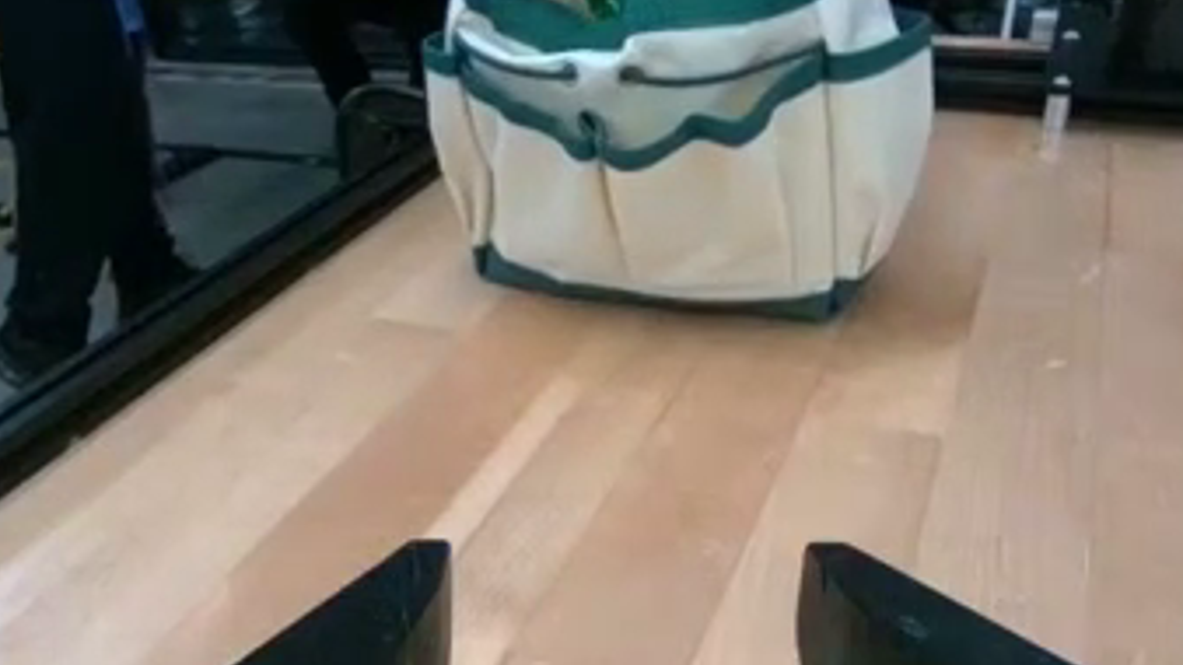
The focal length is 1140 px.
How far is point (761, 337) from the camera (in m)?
0.432
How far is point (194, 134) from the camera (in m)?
3.297
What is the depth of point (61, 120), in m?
1.846
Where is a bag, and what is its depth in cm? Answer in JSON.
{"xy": [684, 141], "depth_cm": 38.2}
